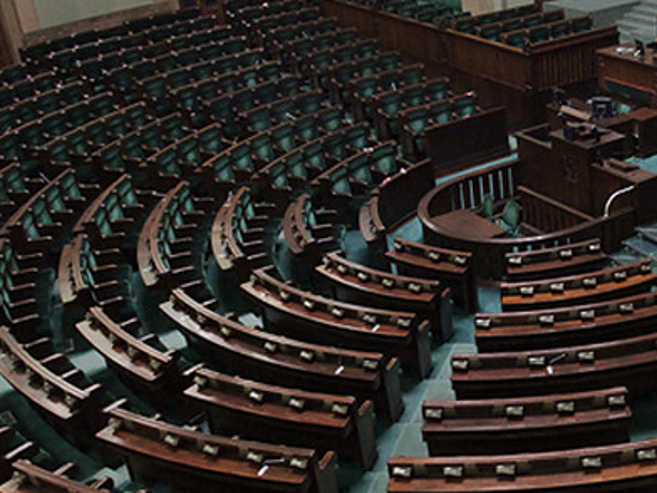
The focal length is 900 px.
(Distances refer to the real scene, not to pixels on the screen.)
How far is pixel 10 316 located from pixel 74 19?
35.3ft

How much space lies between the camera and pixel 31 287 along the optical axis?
25.6ft

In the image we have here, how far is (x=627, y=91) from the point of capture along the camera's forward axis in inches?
438

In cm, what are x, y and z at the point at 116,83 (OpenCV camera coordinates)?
(-296, -243, 1386)

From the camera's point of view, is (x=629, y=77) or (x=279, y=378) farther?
(x=629, y=77)

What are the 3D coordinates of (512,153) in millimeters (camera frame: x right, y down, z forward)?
(2473, -1239, 11605)

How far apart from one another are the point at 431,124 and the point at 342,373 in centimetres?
576

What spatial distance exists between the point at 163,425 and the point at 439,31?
369 inches

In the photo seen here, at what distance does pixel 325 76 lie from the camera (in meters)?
13.3

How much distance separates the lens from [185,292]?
296 inches

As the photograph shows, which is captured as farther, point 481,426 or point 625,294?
point 625,294

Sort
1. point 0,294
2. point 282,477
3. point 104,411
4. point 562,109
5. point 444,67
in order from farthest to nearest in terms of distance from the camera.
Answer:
point 444,67
point 562,109
point 0,294
point 104,411
point 282,477

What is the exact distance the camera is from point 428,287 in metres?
7.01

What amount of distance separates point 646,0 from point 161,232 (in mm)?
10800

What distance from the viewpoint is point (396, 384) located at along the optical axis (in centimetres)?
614

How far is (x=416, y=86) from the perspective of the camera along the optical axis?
1214 centimetres

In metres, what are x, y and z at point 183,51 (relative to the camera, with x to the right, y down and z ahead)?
(-2.15, -3.11, 14.66)

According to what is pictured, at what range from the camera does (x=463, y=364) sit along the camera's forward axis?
578 centimetres

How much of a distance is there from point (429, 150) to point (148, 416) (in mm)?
5641

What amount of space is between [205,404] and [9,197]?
5.15 m

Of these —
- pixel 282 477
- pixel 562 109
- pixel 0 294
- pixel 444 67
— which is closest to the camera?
pixel 282 477

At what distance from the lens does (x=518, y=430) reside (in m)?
5.13
